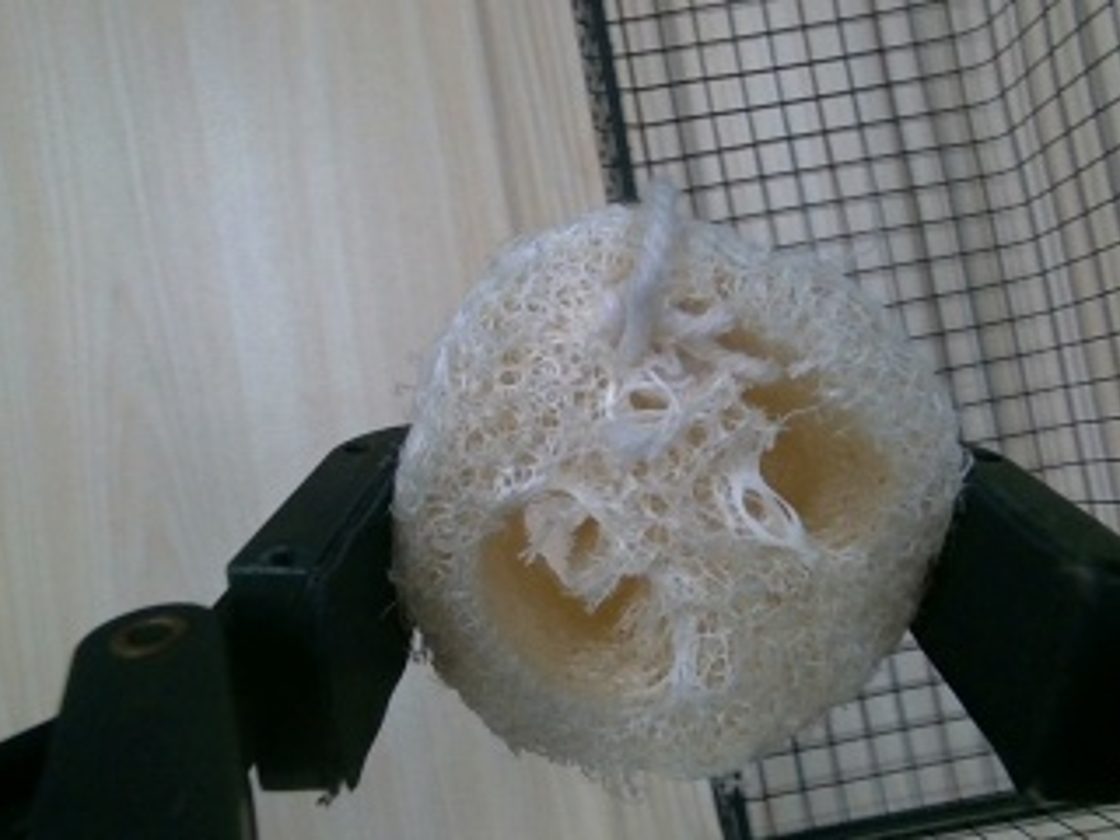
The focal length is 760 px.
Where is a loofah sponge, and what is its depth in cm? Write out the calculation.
Location: (673, 495)
Edge pixels: (557, 757), (773, 252)
Size in the image = √((773 - 557)² + (757 - 252)²) = 549 px
Actual size ≈ 4.9 cm
Distance from the camera = focal length × actual size / size in the image = 760 × 4.9 / 549 = 6.8 cm
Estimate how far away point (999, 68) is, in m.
0.269
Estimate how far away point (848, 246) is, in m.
0.266
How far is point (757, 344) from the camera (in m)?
0.064
